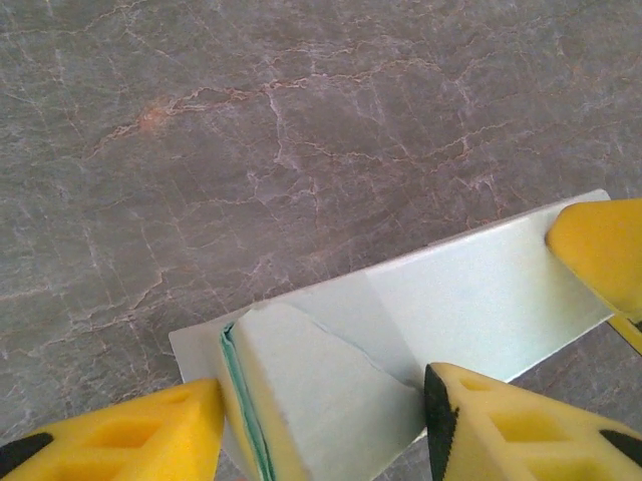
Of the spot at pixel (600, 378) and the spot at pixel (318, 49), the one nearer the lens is the spot at pixel (318, 49).
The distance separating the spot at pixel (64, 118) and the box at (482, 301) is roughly 0.179 metres.
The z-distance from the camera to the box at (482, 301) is 0.115 metres.
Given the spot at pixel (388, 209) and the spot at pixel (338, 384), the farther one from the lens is the spot at pixel (388, 209).
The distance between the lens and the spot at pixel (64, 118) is 0.167 metres.
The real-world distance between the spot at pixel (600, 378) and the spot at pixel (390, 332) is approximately 0.268 metres.
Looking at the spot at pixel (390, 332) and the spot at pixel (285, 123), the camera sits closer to the spot at pixel (390, 332).
